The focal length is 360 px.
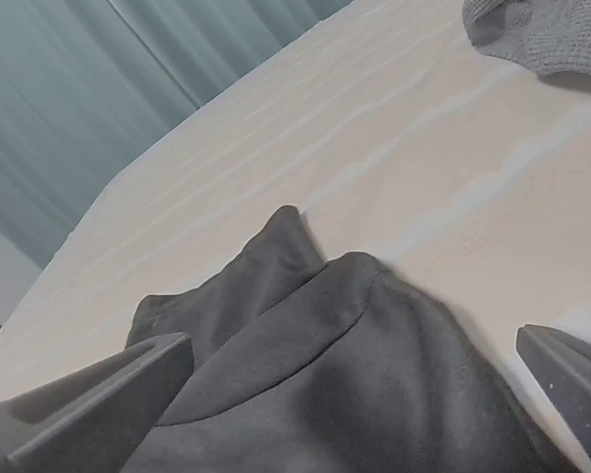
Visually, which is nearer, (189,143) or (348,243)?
(348,243)

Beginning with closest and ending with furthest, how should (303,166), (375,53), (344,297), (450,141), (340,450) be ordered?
(340,450)
(344,297)
(450,141)
(303,166)
(375,53)

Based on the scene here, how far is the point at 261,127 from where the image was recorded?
16.53 inches

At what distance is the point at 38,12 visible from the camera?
1123 millimetres

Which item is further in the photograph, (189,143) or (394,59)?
(189,143)

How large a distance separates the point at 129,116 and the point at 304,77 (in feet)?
4.058

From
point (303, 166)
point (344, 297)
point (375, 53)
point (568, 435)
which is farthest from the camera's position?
point (375, 53)

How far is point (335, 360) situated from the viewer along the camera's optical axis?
0.399 ft

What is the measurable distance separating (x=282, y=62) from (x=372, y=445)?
2.468 ft

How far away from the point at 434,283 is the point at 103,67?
1587 millimetres

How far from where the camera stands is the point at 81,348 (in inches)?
12.16

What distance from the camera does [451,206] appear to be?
0.143 meters

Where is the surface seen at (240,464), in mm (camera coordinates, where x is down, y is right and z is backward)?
(85, -22, -126)

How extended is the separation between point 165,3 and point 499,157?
1382 mm

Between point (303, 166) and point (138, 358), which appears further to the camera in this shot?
point (303, 166)

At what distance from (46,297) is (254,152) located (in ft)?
1.655

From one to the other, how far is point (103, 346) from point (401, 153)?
0.900 ft

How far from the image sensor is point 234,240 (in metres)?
0.254

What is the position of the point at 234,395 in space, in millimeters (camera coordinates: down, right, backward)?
(64, -25, -141)

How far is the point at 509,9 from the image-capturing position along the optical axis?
176 mm

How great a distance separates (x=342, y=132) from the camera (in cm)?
26.3

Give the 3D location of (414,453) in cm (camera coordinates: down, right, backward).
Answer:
(5.9, 2.9, -8.6)

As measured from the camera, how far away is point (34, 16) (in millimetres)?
1133
